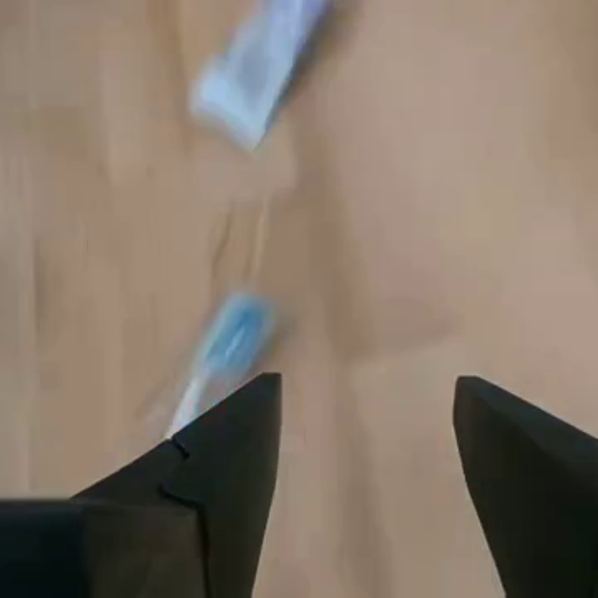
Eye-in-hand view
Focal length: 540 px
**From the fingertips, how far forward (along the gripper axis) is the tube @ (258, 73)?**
The gripper's remaining advance to be level with the tube @ (258, 73) is 6.2 inches.

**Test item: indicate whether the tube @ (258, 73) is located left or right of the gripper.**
The side of the gripper that the tube @ (258, 73) is on is the left.

